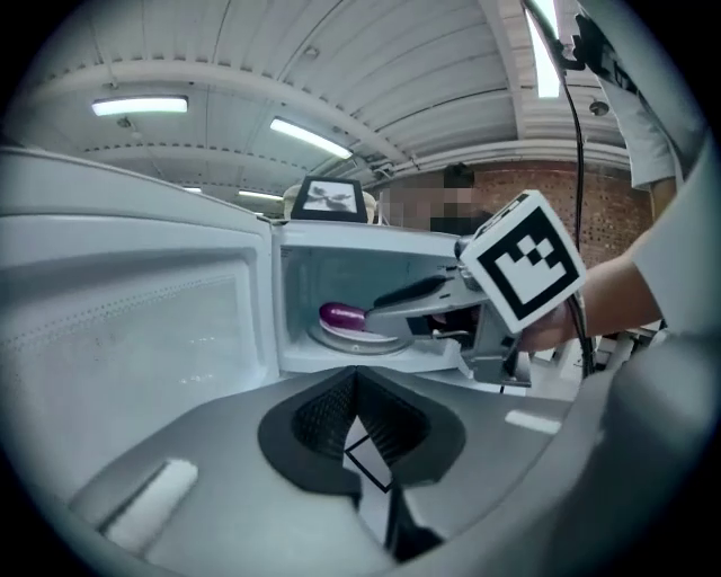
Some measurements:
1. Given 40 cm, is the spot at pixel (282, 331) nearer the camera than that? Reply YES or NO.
YES
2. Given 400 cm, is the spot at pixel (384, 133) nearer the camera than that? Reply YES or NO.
YES
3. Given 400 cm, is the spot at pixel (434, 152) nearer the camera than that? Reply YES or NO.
YES
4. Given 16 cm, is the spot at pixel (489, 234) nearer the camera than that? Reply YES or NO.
YES
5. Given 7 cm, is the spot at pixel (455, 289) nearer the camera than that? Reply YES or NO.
NO
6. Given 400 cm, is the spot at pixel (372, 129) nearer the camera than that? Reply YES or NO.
YES
